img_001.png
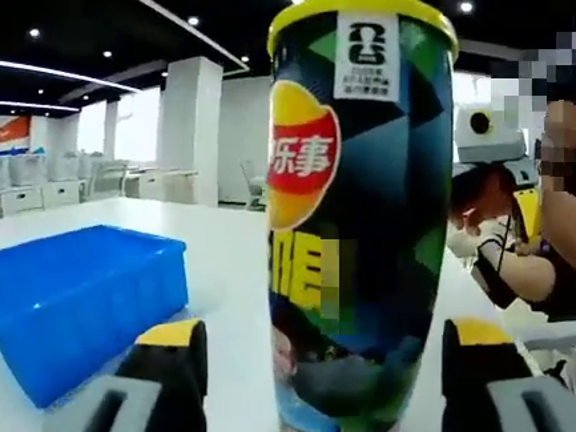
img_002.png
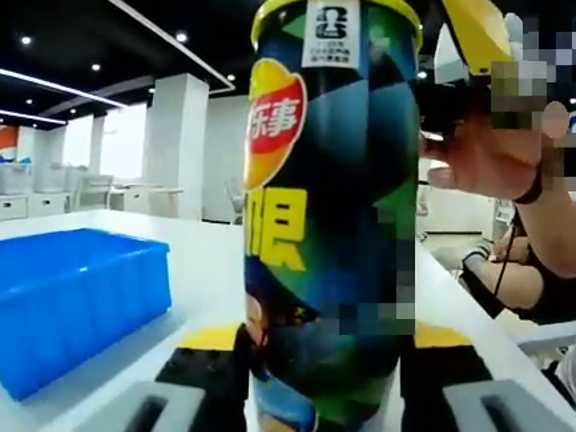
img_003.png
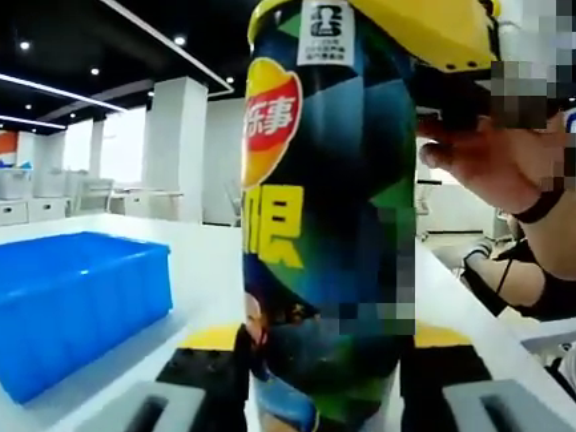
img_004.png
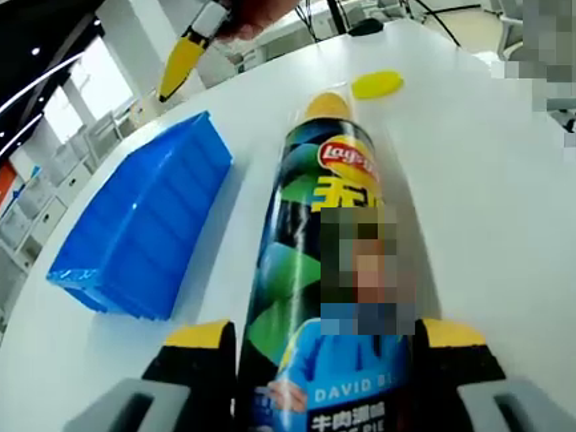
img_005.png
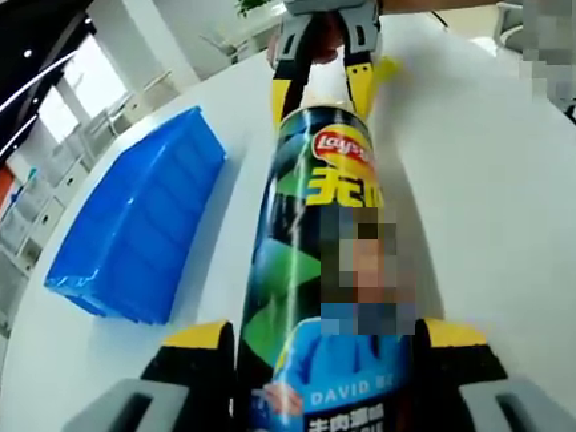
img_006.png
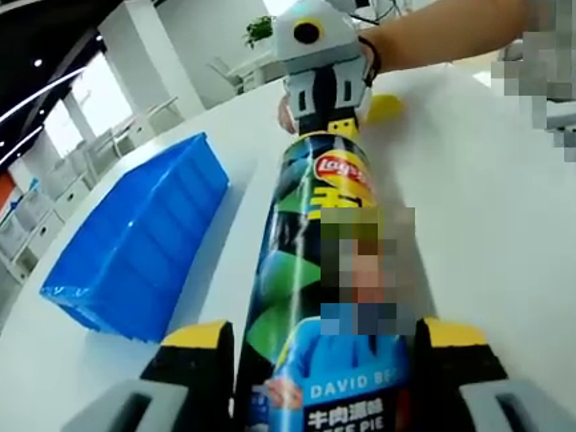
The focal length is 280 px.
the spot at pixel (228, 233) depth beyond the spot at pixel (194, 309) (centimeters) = 6
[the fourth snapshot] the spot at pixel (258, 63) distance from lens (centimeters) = 209
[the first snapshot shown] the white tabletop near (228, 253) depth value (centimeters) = 48
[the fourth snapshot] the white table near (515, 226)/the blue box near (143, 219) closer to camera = white table
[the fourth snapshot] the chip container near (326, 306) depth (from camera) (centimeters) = 9
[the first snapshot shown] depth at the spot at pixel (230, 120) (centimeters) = 490
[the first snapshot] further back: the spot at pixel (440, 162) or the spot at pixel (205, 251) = spot at pixel (205, 251)
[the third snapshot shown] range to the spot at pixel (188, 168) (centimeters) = 418
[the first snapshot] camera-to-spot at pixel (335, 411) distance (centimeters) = 8
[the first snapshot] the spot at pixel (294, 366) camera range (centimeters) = 9
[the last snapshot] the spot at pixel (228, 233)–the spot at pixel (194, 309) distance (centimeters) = 8
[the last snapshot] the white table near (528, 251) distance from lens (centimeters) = 12
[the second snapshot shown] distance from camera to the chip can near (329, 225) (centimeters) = 8
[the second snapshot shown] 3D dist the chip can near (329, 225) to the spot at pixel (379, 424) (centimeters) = 10
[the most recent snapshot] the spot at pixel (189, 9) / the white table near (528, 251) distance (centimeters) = 545
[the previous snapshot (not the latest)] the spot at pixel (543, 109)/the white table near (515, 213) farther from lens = spot at pixel (543, 109)
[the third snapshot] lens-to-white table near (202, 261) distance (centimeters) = 49
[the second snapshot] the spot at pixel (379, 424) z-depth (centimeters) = 9
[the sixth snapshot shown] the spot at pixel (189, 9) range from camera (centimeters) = 373
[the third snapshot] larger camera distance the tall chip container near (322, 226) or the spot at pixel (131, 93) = spot at pixel (131, 93)
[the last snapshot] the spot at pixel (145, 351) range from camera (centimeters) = 19
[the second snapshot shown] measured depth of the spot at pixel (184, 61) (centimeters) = 375
